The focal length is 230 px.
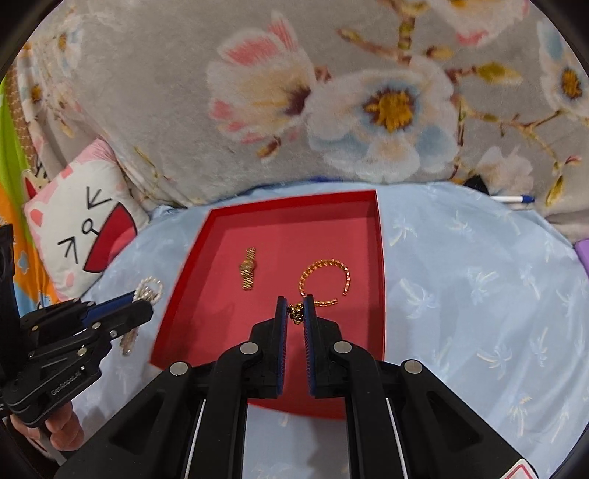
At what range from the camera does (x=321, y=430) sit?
0.161m

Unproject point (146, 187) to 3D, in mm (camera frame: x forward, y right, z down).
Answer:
(487, -392, -157)

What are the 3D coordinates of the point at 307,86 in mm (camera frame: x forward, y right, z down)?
(237, 15, -204)

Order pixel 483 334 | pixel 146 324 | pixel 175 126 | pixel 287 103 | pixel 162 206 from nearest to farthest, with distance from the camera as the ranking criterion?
pixel 483 334 → pixel 287 103 → pixel 146 324 → pixel 175 126 → pixel 162 206

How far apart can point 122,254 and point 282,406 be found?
489mm

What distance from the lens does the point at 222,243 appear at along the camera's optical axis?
1.135ft

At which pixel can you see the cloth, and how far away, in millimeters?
(479,295), 193 millimeters

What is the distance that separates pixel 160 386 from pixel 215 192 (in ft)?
1.502

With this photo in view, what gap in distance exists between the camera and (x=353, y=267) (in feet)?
0.846

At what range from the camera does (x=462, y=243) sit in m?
0.229

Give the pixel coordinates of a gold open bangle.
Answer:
(324, 282)

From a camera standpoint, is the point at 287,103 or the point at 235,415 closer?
the point at 235,415

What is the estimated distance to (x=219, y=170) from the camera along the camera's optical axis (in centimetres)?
40.6

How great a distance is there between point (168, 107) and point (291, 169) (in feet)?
0.812

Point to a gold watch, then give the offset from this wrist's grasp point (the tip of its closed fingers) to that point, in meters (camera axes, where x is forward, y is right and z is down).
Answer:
(247, 273), offset (0.158, -0.063, -0.004)

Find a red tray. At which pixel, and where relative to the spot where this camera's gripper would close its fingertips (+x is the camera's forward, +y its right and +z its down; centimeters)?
(184, 287), offset (14.1, -14.7, 1.6)

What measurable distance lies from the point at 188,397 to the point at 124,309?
107 millimetres

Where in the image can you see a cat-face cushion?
[85,228]

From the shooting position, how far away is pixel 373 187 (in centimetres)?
34.1

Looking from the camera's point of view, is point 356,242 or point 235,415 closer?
point 235,415

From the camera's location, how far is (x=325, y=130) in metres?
0.294

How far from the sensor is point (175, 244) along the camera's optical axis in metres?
0.396

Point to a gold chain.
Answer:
[295,313]
